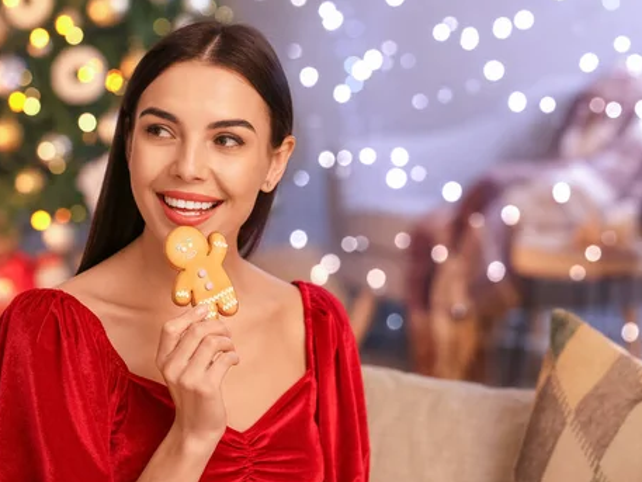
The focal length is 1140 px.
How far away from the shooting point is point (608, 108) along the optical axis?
164 inches

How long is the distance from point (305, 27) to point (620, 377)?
3.45 metres

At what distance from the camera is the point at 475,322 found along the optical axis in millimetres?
4344

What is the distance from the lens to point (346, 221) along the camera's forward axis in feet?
15.3

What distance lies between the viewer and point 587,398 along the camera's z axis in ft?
5.21

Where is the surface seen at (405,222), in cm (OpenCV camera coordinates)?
(33, -7, 449)

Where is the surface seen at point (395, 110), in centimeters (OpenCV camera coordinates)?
(31, -54, 467)

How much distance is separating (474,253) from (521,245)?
18 cm

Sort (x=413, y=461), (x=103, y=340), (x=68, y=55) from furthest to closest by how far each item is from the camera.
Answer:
(x=68, y=55) > (x=413, y=461) > (x=103, y=340)

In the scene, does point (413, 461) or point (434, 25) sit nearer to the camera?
point (413, 461)

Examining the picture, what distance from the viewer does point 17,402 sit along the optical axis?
4.31ft

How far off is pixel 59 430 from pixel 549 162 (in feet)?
10.5

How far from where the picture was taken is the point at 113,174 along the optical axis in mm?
1483

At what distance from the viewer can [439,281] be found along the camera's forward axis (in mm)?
4348

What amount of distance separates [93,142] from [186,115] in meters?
2.99

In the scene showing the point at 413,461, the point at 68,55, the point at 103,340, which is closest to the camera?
the point at 103,340

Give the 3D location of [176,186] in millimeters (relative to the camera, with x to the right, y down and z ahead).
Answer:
(-169, -64, 1326)

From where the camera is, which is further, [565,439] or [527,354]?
[527,354]

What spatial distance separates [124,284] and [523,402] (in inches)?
27.3

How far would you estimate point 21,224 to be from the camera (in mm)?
5250

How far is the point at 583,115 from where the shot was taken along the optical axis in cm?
425

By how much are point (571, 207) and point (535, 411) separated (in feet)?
8.54

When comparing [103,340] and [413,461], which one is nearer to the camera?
[103,340]
